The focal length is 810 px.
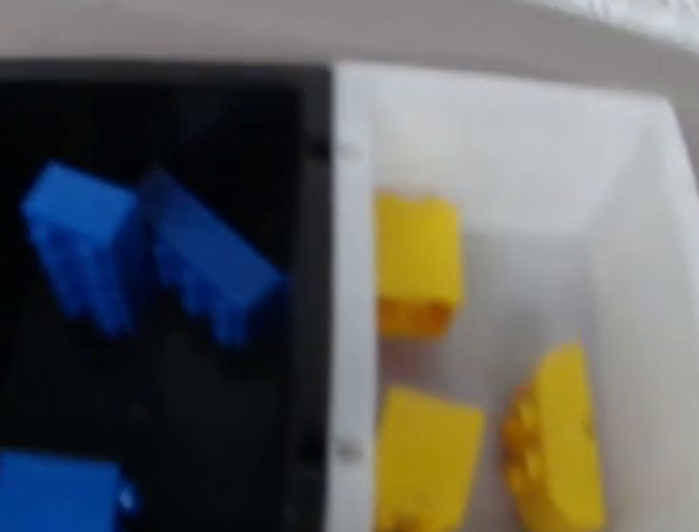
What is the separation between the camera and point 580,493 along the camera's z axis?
0.24m

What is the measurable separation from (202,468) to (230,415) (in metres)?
0.02

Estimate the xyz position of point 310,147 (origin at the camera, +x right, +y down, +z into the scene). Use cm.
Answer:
(-1.1, -3.5, 23.3)

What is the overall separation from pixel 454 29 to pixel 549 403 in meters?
0.20

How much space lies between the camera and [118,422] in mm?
263

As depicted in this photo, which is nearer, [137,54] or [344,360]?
[344,360]

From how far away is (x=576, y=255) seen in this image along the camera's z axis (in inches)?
12.30

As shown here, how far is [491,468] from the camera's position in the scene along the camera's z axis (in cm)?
26.9

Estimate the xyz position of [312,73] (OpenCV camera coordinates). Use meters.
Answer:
(-0.011, -0.061, 0.247)

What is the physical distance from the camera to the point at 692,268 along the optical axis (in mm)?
228

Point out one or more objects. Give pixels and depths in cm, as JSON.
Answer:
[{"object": "black bin", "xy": [139, 78], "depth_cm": 24.0}]

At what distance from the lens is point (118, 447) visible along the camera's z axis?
258mm

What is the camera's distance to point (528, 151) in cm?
27.1

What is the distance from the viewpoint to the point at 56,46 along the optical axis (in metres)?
0.35

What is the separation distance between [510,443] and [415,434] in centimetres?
4.6

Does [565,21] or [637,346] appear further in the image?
[565,21]

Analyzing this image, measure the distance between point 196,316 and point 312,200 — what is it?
0.08 meters

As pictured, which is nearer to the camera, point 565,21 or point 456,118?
point 456,118
